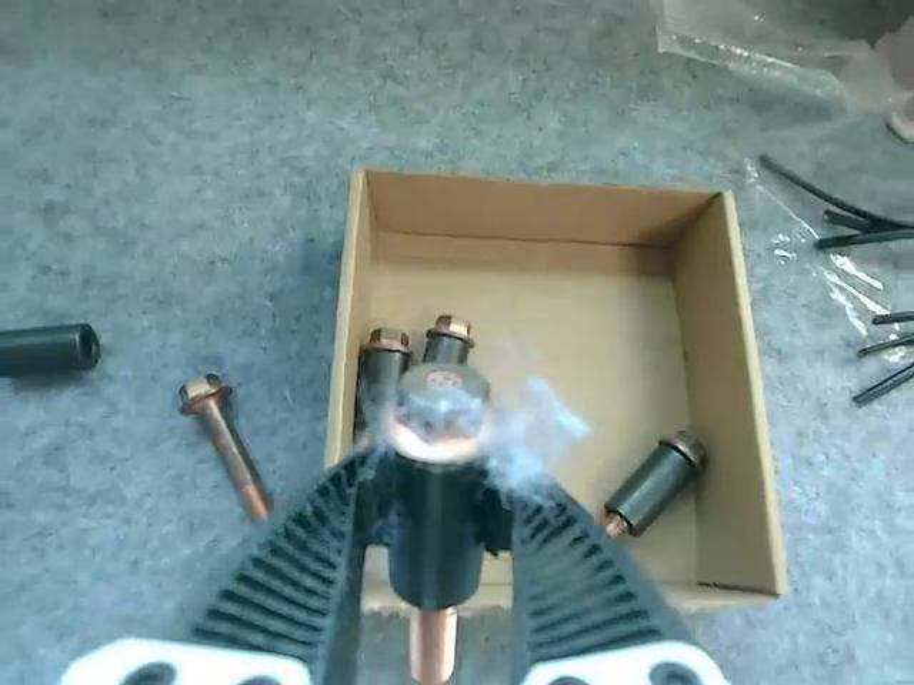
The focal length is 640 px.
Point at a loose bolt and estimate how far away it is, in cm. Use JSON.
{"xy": [227, 445], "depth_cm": 24.6}
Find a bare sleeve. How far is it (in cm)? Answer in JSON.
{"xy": [44, 350], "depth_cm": 24.5}
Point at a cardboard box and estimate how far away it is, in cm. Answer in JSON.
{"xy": [534, 213], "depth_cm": 27.4}
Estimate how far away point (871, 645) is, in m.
0.259
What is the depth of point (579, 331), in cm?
28.6
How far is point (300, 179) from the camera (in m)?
0.297
